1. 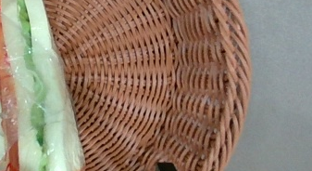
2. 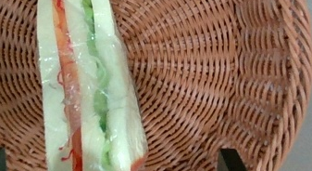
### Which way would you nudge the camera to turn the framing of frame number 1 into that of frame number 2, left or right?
Left.

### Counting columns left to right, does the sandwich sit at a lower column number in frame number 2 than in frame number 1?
No.

